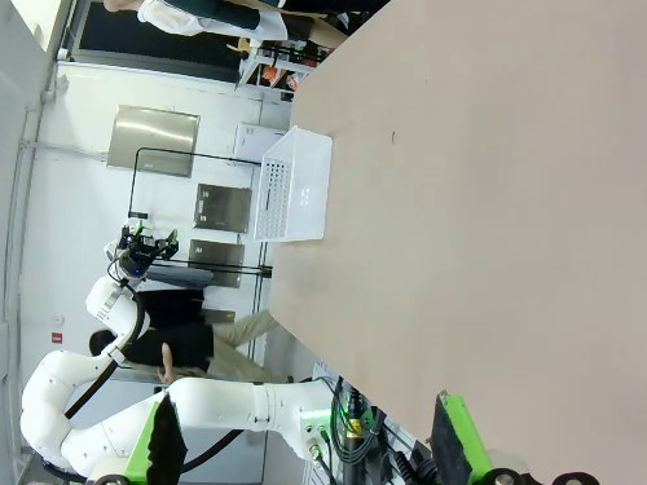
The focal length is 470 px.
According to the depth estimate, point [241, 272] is 4.13 meters from the camera.
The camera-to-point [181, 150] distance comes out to 3.97 meters.
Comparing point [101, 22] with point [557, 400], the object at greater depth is point [101, 22].
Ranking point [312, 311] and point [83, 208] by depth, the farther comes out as point [83, 208].
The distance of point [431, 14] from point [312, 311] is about 0.55 meters.
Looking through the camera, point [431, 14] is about 0.55 meters away.
